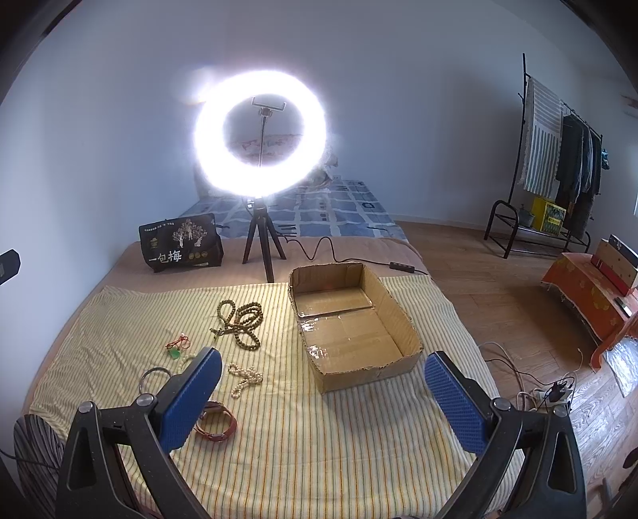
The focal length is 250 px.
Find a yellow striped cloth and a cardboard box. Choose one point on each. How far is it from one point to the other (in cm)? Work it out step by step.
Yellow striped cloth: pixel (377, 449), depth ≈ 26.2 cm
Cardboard box: pixel (357, 334), depth ≈ 43.7 cm
Difference in the image plane ≈ 12.5 cm
Depth difference = 43.7 - 26.2 = 17.5 cm
Straight-line distance = √(difference in the image plane² + depth difference²) = √(12.5² + 17.5²) = 21.5 cm
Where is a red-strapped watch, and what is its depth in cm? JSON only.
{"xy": [215, 408], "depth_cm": 28.9}
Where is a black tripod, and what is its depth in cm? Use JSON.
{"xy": [260, 220], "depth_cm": 54.8}
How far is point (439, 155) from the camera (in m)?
1.59
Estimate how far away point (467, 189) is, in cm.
172.0
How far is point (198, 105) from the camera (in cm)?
99.6
